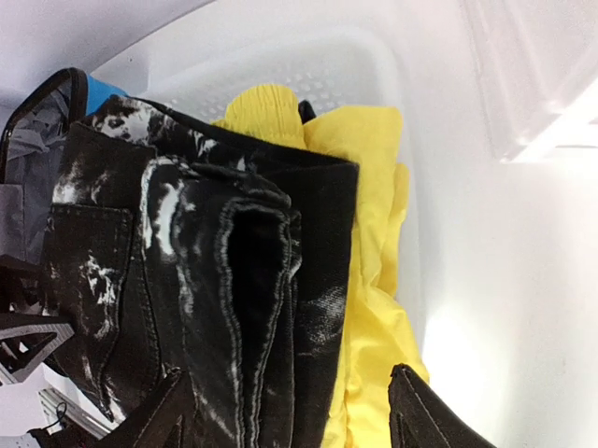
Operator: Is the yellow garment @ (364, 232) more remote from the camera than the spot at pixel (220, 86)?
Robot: nope
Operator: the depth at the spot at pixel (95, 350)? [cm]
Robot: I'd say 18.4 cm.
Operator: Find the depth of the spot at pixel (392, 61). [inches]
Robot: About 10.6 in.
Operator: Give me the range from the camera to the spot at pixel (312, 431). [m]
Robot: Somewhere near 0.137 m.
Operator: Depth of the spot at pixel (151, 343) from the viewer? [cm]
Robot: Approximately 16.9 cm.
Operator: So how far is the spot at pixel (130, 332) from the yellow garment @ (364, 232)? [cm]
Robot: roughly 15.5 cm
